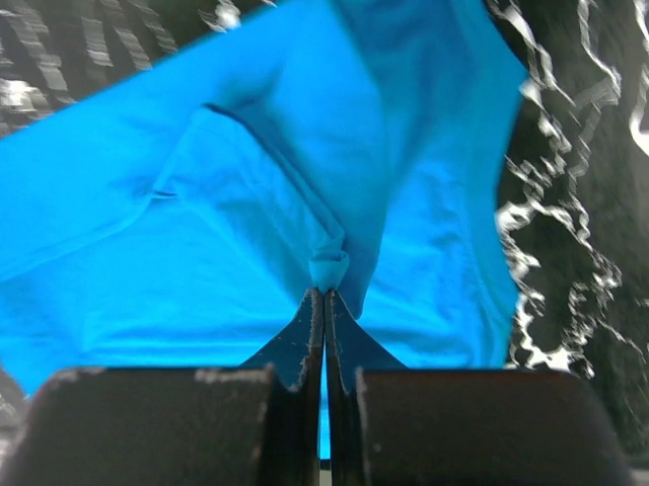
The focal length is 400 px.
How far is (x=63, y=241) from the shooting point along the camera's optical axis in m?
0.361

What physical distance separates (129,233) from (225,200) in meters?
0.117

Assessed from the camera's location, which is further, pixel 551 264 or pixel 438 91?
pixel 551 264

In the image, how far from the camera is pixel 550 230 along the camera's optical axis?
0.231 m

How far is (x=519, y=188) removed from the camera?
0.738 feet

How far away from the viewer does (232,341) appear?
14.10 inches

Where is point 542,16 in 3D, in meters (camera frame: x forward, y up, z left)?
(0.185, 0.109, -0.101)

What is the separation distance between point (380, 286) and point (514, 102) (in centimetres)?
14.2

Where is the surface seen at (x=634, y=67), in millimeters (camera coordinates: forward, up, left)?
(184, 85, -143)

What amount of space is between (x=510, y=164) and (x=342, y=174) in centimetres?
9.4

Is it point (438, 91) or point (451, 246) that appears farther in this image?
point (451, 246)

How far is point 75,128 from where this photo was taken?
0.298 metres

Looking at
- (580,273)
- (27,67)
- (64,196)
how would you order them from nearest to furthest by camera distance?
(580,273)
(27,67)
(64,196)

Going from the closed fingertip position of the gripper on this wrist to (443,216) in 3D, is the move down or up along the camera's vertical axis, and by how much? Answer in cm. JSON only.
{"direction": "up", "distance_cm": 3.9}

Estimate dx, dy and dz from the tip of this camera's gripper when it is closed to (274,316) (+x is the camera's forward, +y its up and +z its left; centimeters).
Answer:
(18.0, -3.8, 4.3)

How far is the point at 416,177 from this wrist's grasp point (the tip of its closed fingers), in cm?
12.0

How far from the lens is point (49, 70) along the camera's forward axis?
284mm

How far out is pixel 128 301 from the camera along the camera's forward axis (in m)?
0.379

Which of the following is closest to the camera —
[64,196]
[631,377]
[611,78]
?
[611,78]

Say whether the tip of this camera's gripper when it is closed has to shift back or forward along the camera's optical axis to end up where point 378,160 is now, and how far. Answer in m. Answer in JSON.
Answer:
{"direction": "forward", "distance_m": 0.082}

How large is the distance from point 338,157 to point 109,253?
0.802ft

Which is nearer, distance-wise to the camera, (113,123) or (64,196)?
(113,123)

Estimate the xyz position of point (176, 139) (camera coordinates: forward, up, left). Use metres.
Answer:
(0.273, 0.075, 0.105)

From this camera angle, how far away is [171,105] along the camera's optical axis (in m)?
0.264

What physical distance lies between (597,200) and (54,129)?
0.377 metres

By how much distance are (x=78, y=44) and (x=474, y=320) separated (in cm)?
32.8

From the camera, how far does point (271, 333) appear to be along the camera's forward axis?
337 millimetres
